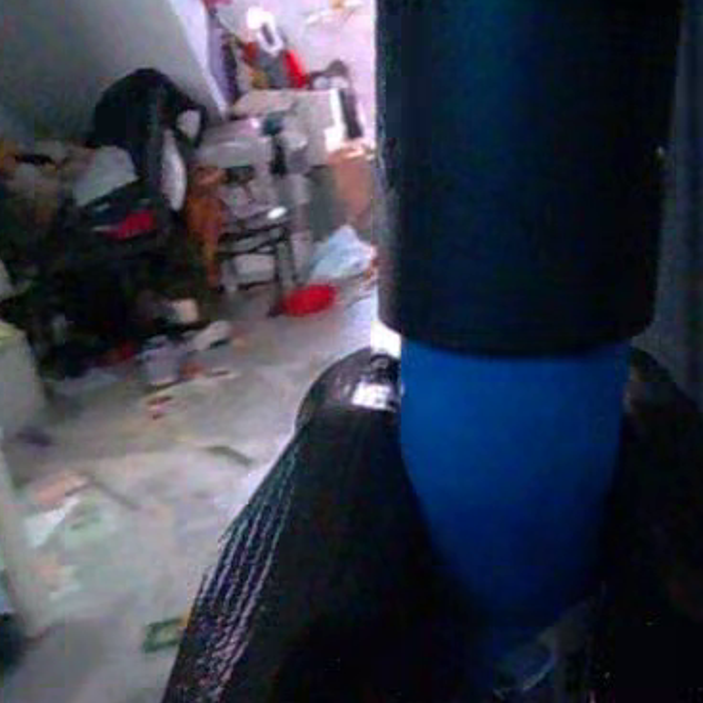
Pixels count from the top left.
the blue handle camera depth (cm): 6
